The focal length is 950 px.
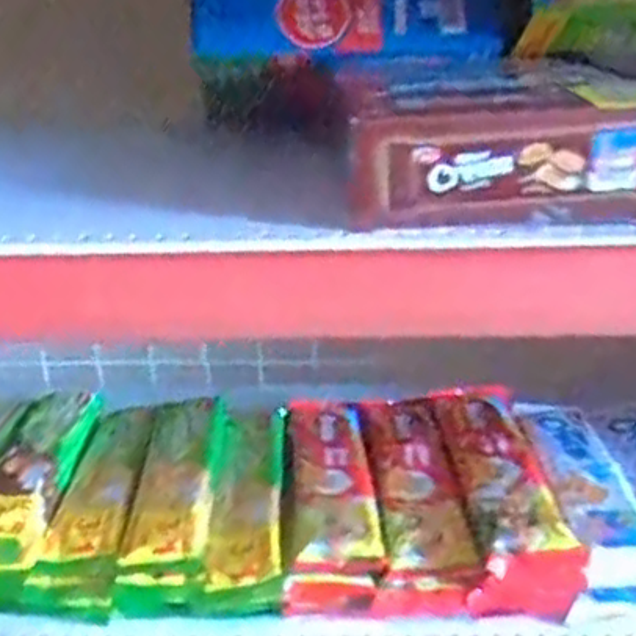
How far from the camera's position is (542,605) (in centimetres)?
54.7

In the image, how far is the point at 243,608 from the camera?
548mm

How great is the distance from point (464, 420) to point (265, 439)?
0.14 metres

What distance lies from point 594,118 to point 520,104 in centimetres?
3.6

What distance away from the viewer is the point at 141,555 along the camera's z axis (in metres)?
0.55

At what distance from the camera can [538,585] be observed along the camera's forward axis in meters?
0.54

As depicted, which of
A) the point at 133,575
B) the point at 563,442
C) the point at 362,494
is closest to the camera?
the point at 133,575

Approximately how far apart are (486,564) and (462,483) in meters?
0.07

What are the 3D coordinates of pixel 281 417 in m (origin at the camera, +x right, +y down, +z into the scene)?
(-0.028, 0.076, 0.718)

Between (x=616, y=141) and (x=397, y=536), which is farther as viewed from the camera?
(x=397, y=536)

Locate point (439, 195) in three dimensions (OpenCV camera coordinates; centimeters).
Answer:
(5.7, -5.8, 44.8)

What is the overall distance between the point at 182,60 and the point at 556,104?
0.950 feet

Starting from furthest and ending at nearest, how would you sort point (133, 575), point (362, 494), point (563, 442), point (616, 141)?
point (563, 442) > point (362, 494) > point (133, 575) > point (616, 141)

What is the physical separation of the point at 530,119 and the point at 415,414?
308 millimetres

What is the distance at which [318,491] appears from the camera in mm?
619

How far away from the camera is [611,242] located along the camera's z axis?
0.45 m

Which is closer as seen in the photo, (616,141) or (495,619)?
(616,141)

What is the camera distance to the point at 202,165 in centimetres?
70.0

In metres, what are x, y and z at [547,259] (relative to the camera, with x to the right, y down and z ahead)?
(0.105, -0.027, 0.443)

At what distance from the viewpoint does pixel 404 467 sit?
2.108 feet

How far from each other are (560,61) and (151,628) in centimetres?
43.9

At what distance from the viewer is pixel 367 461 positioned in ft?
2.13
